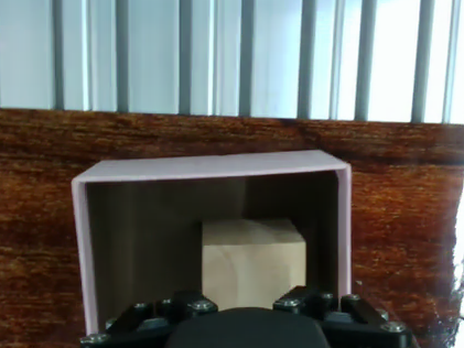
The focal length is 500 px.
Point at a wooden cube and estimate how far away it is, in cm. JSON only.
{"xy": [252, 248], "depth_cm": 28.2}
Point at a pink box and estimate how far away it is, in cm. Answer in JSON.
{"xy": [146, 199], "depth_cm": 33.3}
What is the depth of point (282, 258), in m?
0.284
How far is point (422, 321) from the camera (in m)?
0.369
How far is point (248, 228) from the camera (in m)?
0.318
